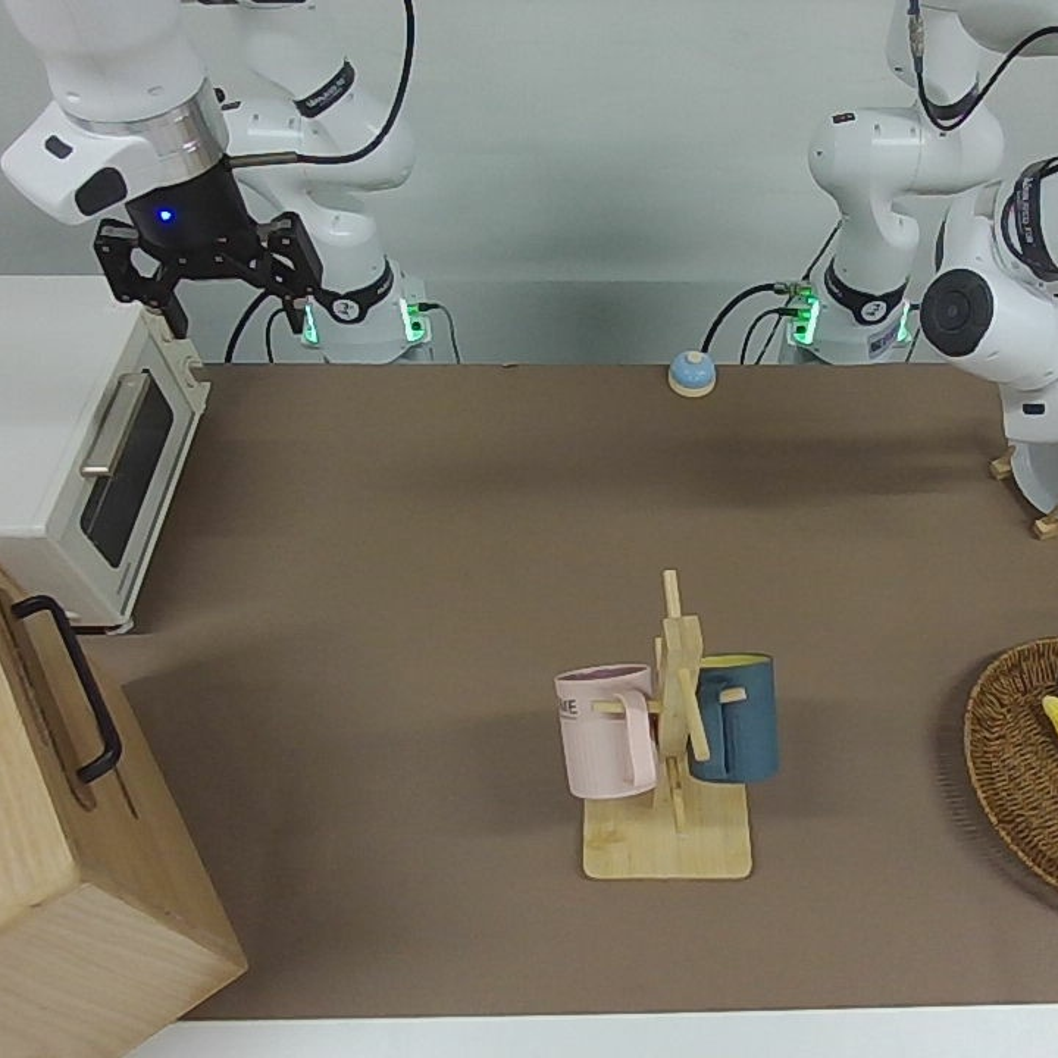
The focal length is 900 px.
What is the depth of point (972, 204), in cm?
78.9
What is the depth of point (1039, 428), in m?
0.850
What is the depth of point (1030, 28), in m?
0.777
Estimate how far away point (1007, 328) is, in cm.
74.6
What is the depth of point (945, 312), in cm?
76.5
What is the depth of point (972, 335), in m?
0.750
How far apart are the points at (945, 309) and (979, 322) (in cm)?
3.3
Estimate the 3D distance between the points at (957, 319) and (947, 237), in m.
0.102
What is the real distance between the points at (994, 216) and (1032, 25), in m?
0.168
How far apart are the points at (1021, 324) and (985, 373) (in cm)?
5.6
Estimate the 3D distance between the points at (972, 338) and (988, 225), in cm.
10.5
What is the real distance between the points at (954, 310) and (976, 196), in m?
0.117
